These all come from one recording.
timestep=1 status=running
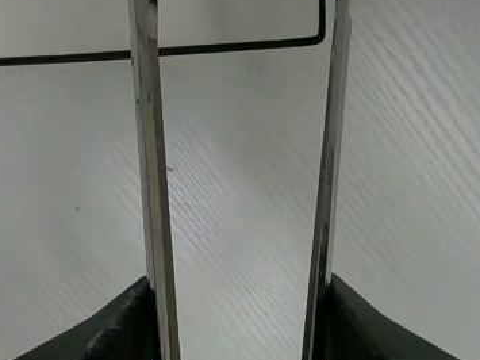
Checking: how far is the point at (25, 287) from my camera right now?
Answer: Roughly 0.285 m
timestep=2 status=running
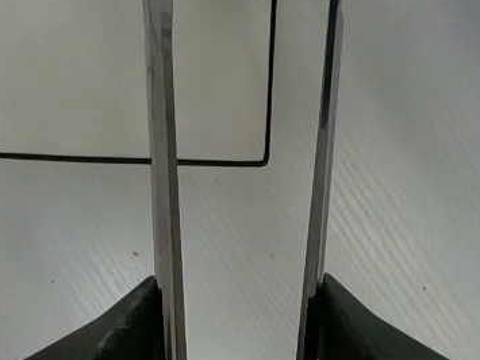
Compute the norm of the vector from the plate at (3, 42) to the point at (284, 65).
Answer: Roughly 0.162 m
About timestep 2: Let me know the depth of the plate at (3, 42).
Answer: Roughly 0.307 m
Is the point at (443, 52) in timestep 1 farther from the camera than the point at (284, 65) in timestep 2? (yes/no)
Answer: No
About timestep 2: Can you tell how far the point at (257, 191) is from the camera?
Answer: Roughly 0.321 m
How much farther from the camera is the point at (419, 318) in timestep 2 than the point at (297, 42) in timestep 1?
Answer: 0.080 m
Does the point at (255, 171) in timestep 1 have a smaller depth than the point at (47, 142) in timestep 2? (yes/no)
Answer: Yes
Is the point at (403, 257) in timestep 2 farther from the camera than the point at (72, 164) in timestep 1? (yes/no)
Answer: Yes
